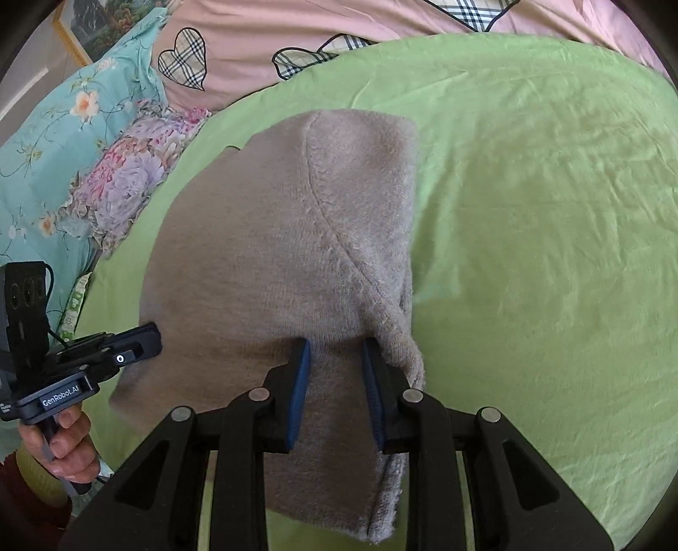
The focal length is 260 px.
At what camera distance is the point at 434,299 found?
13.1 centimetres

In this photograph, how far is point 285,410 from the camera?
0.240ft

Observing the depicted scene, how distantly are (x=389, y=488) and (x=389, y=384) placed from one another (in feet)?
0.168

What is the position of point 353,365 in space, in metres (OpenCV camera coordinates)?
(0.007, 0.038, 0.109)

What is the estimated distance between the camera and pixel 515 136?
6.19 inches

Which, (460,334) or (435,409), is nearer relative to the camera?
(435,409)

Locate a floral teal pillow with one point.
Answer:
[62, 138]

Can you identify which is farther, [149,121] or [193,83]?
[149,121]

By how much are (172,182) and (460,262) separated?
0.537 m

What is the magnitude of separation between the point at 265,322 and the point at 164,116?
767 mm

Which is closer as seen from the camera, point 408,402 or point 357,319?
point 408,402

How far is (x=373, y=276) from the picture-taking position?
11.4 centimetres

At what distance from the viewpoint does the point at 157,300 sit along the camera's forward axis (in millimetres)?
156

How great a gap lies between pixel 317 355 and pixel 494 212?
13.4cm

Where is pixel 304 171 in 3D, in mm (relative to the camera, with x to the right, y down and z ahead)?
(-21, -68, 154)

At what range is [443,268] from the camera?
0.454 ft

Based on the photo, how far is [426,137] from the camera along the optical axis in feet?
0.677

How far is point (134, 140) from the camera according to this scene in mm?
445
